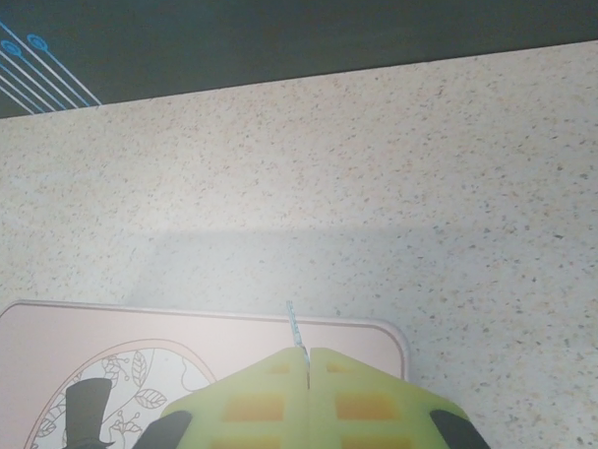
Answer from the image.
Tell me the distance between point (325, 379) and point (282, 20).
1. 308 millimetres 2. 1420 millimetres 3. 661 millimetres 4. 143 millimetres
1
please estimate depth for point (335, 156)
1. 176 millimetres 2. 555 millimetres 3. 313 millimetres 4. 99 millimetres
3
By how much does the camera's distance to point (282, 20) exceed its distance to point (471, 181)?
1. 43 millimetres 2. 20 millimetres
1
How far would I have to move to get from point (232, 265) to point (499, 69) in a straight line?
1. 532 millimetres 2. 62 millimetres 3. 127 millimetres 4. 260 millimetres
4
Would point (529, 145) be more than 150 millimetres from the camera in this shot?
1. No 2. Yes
2
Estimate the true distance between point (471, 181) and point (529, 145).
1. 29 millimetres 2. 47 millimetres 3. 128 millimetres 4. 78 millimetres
2
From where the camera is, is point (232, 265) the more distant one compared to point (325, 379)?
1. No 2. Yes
2
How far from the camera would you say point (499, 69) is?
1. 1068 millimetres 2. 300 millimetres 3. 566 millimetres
2
